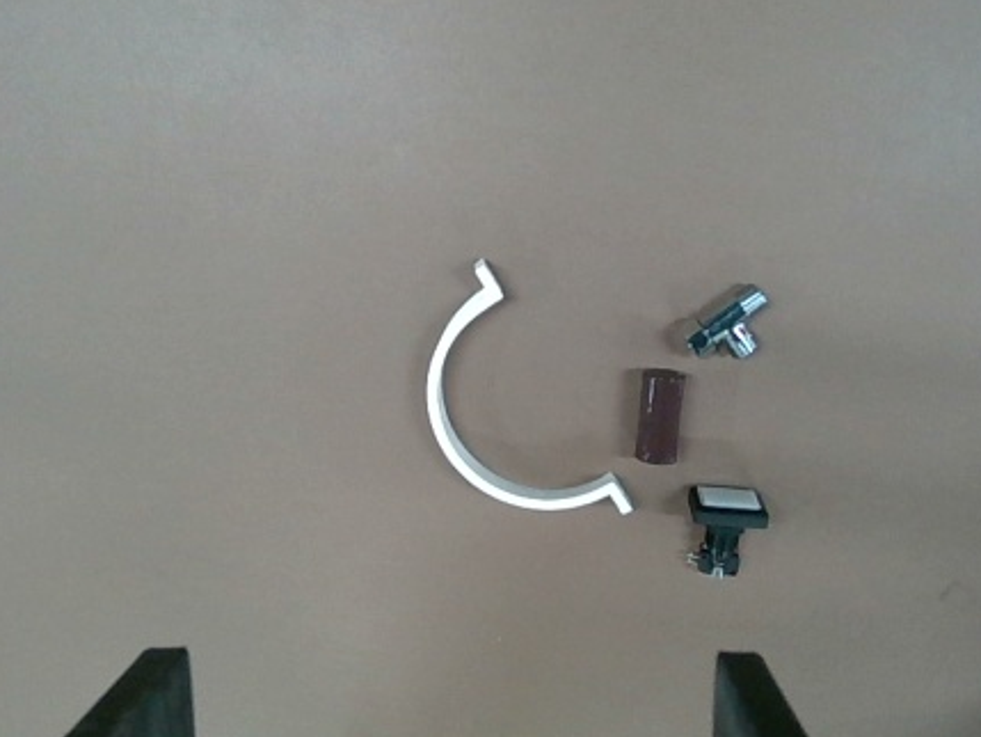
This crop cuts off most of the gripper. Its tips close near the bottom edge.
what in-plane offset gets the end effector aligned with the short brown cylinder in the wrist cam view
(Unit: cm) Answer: Right 11.2 cm, then up 0.1 cm.
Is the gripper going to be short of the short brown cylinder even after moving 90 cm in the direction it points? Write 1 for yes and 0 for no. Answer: 0
